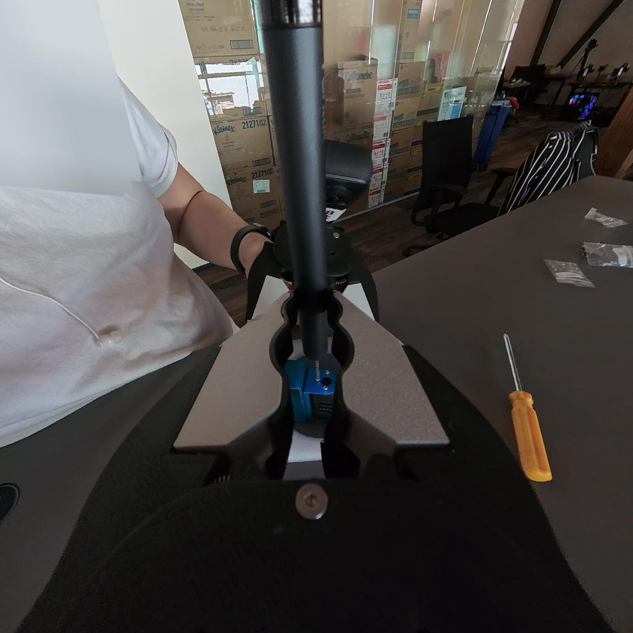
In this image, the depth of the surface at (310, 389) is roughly 0.21 metres.
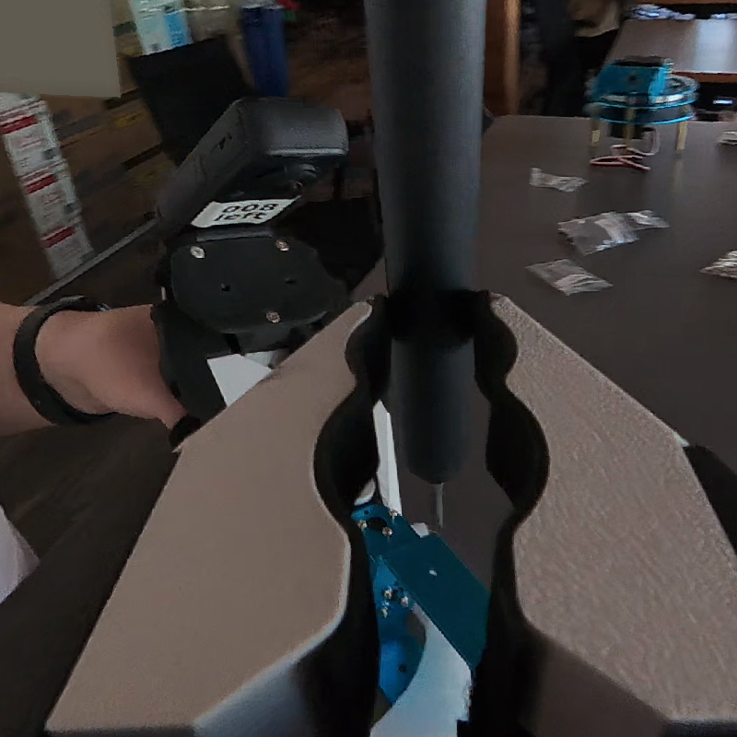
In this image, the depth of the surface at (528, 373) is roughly 0.11 metres.
